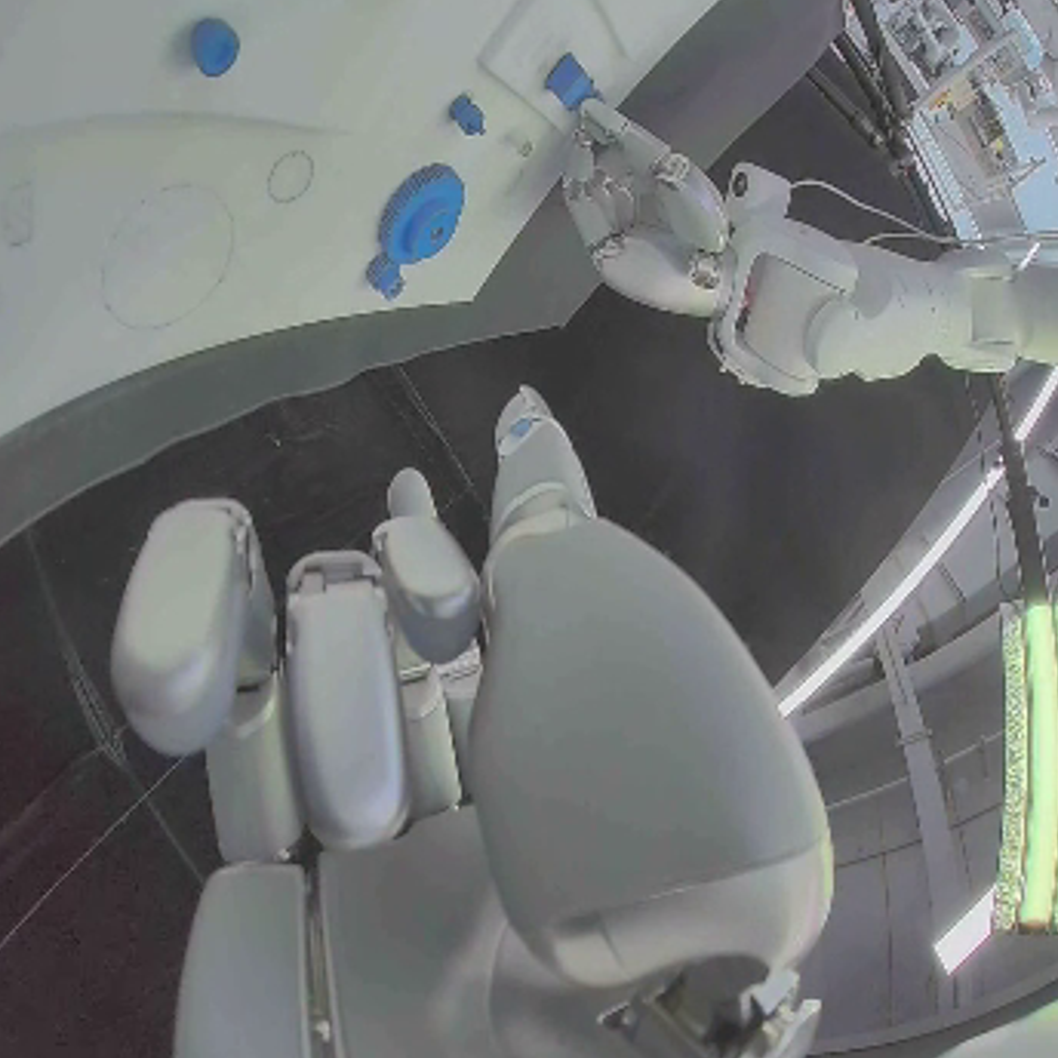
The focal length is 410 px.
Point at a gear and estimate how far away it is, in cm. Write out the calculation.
Pixel: (422, 216)
Endpoints: (400, 258), (445, 168)
Size in pixels = √((445 − 400)² + (258 − 168)²) = 101 px
Actual size ≈ 5.4 cm
Depth = focal length × actual size / size in pixels = 410 × 5.4 / 101 = 21.9 cm
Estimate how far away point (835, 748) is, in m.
2.241
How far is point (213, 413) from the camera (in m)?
0.224
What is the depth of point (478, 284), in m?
0.389
